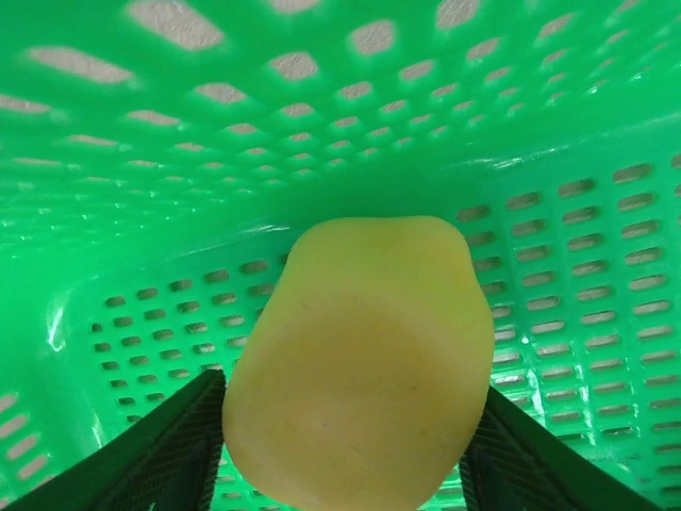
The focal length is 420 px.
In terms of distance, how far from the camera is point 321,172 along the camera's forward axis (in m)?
0.096

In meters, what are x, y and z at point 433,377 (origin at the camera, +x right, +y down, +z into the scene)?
(0.017, 0.023, 0.076)

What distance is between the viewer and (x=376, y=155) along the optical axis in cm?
9.3

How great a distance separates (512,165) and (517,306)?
35 millimetres

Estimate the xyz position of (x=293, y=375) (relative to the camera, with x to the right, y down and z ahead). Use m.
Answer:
(-0.008, 0.022, 0.076)

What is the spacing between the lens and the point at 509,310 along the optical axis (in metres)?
0.105

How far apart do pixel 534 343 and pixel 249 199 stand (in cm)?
8.0

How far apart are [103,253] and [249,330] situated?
45 millimetres

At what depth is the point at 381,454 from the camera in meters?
0.075

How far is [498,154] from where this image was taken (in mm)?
95

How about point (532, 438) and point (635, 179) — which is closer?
point (532, 438)

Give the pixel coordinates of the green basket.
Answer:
(319, 96)

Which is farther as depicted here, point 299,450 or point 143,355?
point 143,355

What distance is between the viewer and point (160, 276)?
119mm

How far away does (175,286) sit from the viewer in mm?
120

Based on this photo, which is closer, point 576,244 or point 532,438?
point 532,438

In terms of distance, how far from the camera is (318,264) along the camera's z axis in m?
0.084
